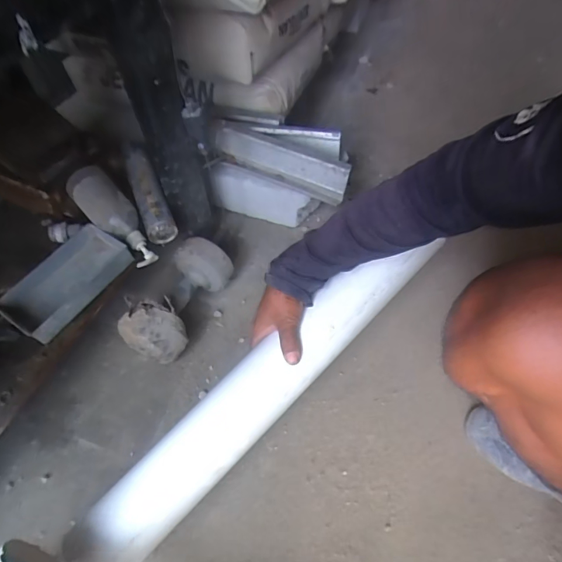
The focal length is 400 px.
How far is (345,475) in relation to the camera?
591mm

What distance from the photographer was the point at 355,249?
0.48 m

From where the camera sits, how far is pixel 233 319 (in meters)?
0.77

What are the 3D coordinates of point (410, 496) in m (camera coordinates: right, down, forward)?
(0.183, 0.303, 0.568)

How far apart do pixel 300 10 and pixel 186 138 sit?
18.60 inches

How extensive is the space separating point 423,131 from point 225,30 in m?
0.66

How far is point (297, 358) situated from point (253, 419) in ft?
0.32

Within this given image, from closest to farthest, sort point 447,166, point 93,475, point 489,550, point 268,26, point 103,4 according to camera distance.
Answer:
point 447,166 < point 103,4 < point 489,550 < point 93,475 < point 268,26

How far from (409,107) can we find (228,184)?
2.360ft

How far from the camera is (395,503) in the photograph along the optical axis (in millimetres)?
565

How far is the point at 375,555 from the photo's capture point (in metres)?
0.53

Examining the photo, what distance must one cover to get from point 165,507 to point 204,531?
11.8 centimetres

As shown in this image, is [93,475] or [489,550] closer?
[489,550]

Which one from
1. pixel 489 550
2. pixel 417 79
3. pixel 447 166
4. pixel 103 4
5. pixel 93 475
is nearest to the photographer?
pixel 447 166

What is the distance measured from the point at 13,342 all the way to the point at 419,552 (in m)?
0.67

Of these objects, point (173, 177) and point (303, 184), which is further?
point (303, 184)

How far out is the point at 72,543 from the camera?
1.502ft

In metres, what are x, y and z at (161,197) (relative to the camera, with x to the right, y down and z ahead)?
(-0.218, -0.152, 0.736)

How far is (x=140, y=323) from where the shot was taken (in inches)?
25.46

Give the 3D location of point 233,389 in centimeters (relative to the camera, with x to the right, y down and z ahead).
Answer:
(-6.0, 13.8, 51.3)

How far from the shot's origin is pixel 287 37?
0.89 metres

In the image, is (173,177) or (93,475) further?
(173,177)

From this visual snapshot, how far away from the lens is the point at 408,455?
1.973ft
